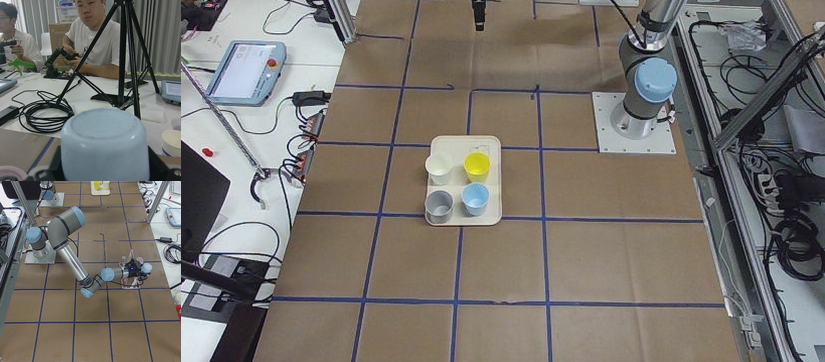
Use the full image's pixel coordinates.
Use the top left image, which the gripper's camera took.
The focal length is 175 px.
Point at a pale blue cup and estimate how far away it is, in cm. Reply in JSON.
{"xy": [103, 144], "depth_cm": 9.5}
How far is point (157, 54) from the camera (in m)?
3.135
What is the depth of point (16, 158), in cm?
41.2
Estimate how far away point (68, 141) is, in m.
0.105
